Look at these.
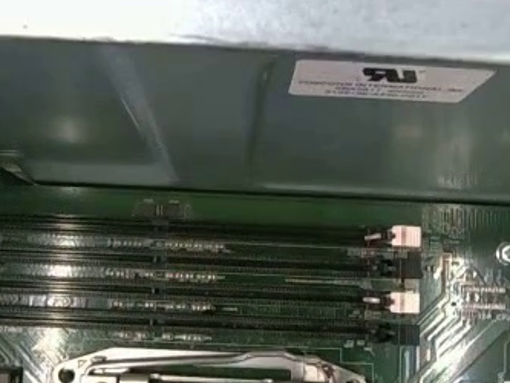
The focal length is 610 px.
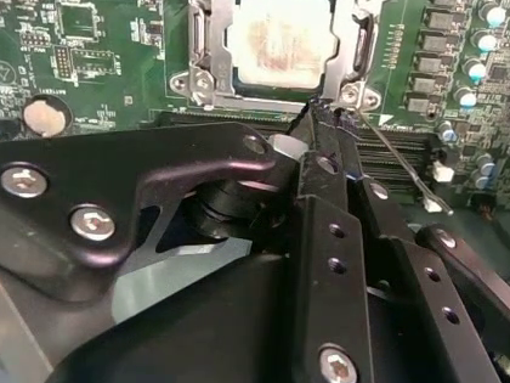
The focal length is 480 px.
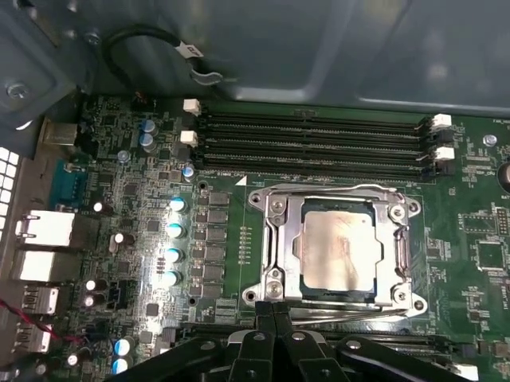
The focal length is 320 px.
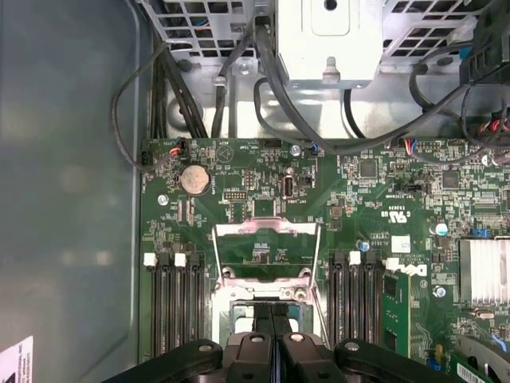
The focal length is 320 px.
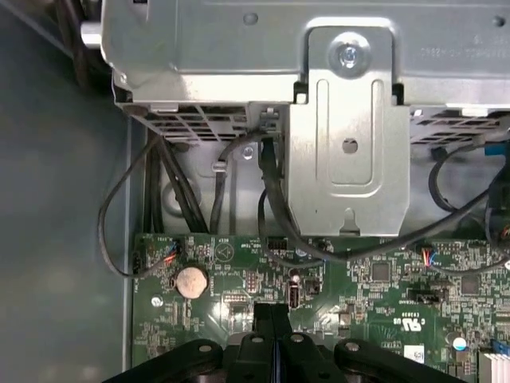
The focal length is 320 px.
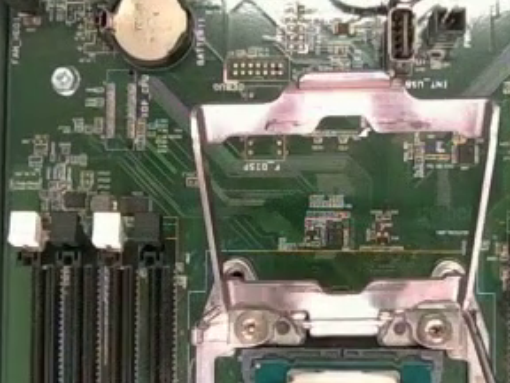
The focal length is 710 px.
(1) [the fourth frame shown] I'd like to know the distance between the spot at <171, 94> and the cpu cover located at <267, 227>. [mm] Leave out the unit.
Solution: 127
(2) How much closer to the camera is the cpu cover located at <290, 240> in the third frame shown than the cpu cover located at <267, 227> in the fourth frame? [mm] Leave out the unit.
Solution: 44
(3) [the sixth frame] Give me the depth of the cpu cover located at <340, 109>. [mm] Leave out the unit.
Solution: 175
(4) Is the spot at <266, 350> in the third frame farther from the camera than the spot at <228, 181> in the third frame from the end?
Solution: no
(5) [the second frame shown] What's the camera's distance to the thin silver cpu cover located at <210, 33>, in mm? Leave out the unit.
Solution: 210
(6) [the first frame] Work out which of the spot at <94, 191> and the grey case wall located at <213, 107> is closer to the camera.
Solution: grey case wall located at <213, 107>
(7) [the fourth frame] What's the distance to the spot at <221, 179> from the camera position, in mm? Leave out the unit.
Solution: 226
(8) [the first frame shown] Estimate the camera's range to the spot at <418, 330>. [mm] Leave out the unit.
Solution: 186
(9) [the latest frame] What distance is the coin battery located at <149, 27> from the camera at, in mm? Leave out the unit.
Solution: 184
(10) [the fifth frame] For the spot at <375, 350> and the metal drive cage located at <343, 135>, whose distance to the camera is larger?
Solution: metal drive cage located at <343, 135>
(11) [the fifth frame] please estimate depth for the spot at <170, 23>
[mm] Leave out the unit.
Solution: 128
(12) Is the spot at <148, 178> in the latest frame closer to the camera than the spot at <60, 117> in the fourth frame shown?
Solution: no
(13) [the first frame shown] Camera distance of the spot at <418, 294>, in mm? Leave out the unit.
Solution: 204
